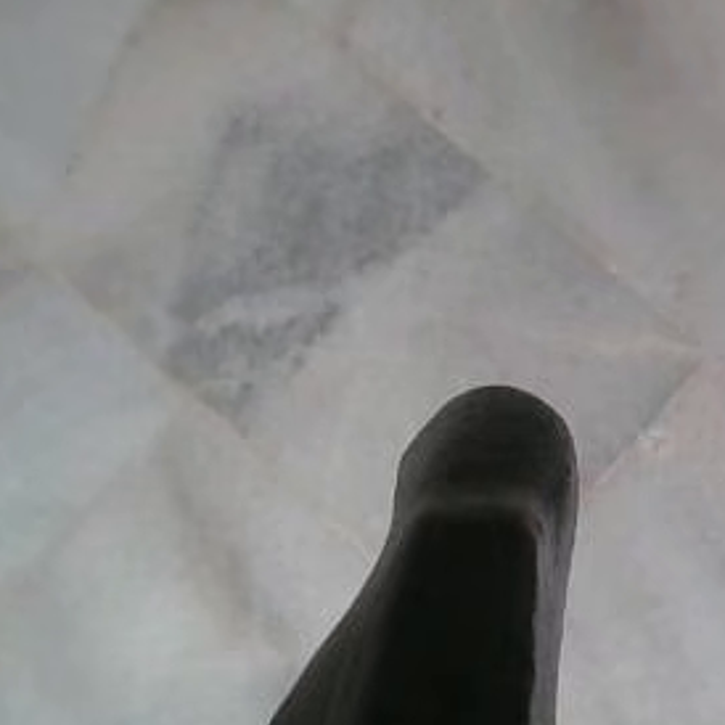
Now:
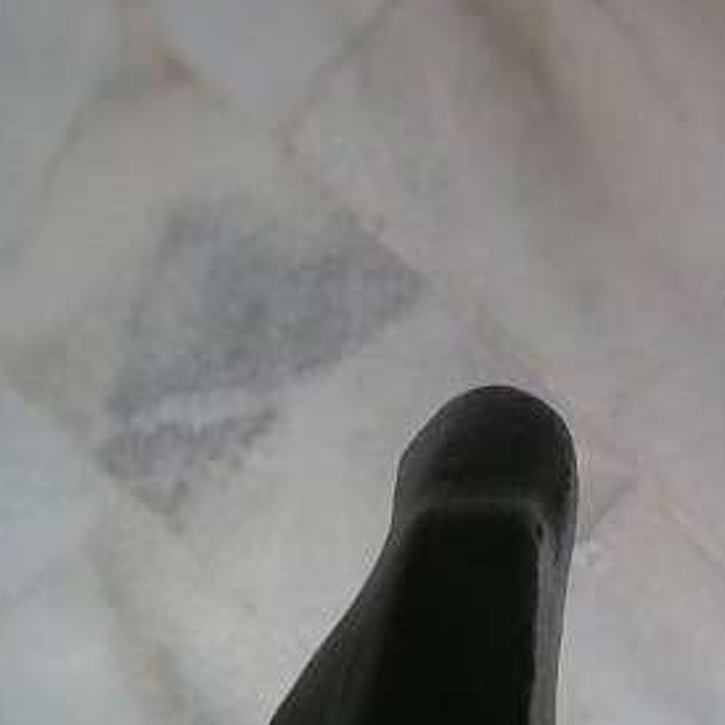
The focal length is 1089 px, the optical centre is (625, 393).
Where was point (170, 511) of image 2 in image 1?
[236, 414]
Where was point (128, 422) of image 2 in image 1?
[192, 326]
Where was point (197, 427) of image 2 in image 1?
[260, 328]
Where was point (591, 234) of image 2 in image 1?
[649, 112]
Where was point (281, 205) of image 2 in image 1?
[338, 99]
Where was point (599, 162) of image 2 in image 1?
[655, 39]
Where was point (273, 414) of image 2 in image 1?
[335, 310]
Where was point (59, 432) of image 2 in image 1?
[125, 339]
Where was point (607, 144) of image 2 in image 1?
[663, 20]
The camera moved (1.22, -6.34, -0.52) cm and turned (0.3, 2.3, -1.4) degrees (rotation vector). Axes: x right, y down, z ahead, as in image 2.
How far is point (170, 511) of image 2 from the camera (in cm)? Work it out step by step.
Same point in image 1: (236, 414)
Lens distortion: small
Without the rotation = (236, 414) rotated by (-0.3, -2.3, 1.4) degrees = (185, 410)
Parallax in y = 410 - 511 = -101 px
Pixels from centre = 410 - 393 = 17 px
Depth = (focal length × move down - pixels from centre × move ahead) / parallax = (1089 × (-6.34) - 17 × (-0.52)) / (-101) = (-6904.26 - (-8.84)) / (-101) = -6895.42 / (-101) = 68.3 cm
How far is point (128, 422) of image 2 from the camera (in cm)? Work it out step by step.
Same point in image 1: (192, 326)
Lens distortion: small
Without the rotation = (192, 326) rotated by (-0.3, -2.3, 1.4) degrees = (142, 319)
Parallax in y = 319 - 422 = -103 px
Pixels from centre = 319 - 393 = -74 px
Depth = (focal length × move down - pixels from centre × move ahead) / parallax = (1089 × (-6.34) - (-74) × (-0.52)) / (-103) = (-6904.26 - 38.48) / (-103) = -6942.74 / (-103) = 67.4 cm
